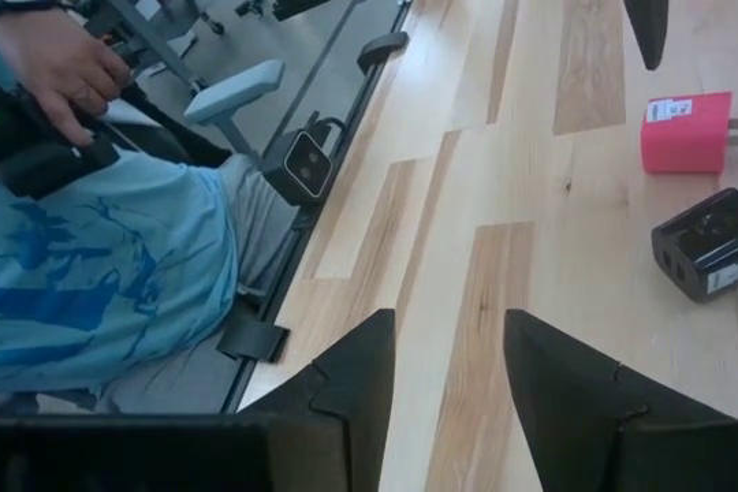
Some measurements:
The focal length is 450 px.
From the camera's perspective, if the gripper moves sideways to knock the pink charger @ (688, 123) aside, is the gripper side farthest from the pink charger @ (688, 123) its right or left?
left
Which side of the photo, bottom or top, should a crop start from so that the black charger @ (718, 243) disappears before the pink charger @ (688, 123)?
bottom
